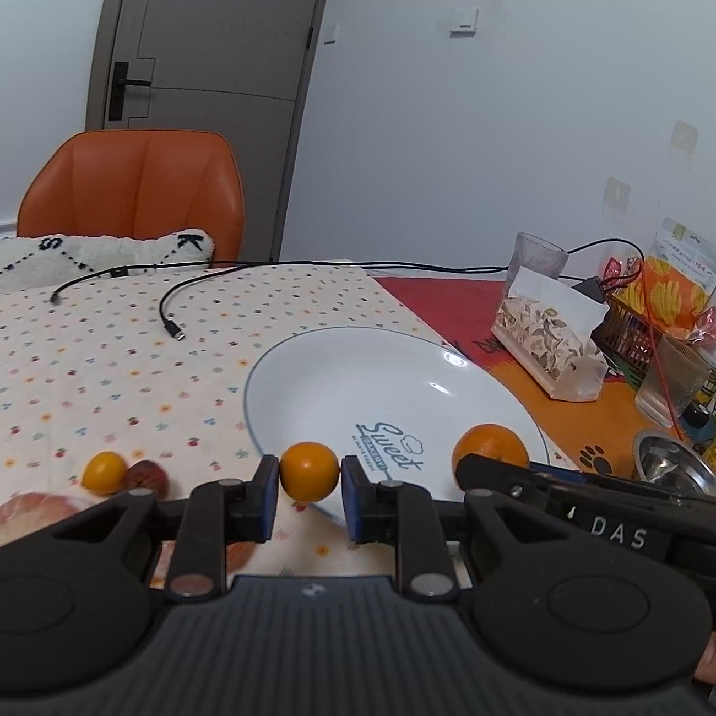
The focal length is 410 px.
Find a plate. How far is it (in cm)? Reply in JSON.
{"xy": [388, 399], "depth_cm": 31.8}
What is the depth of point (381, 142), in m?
1.16
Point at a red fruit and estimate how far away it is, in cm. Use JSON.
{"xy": [146, 473], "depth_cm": 20.1}
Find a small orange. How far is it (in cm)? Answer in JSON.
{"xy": [309, 466], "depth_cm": 14.5}
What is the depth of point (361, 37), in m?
1.11
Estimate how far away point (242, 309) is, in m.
0.42
